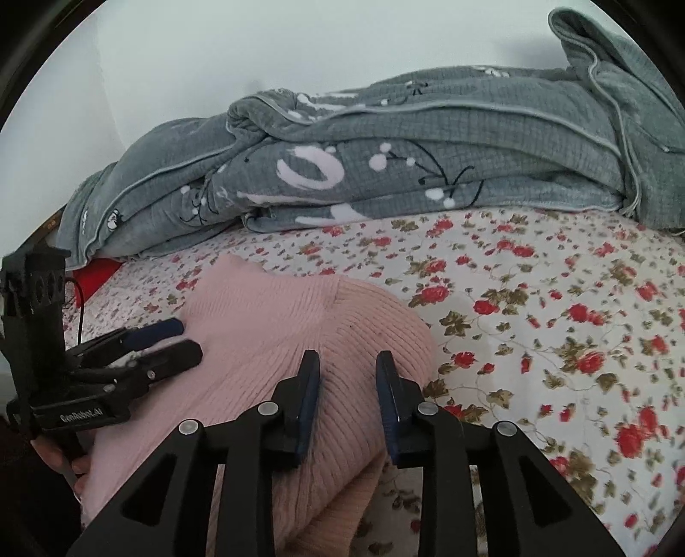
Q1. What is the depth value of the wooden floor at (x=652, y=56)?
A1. I can't answer that: there isn't a wooden floor in the photo.

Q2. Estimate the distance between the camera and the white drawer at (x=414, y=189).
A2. I can't answer that: there isn't a white drawer in the photo.

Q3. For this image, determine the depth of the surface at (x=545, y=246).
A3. 8 inches

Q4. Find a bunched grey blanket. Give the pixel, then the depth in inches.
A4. (x=427, y=162), 11 inches

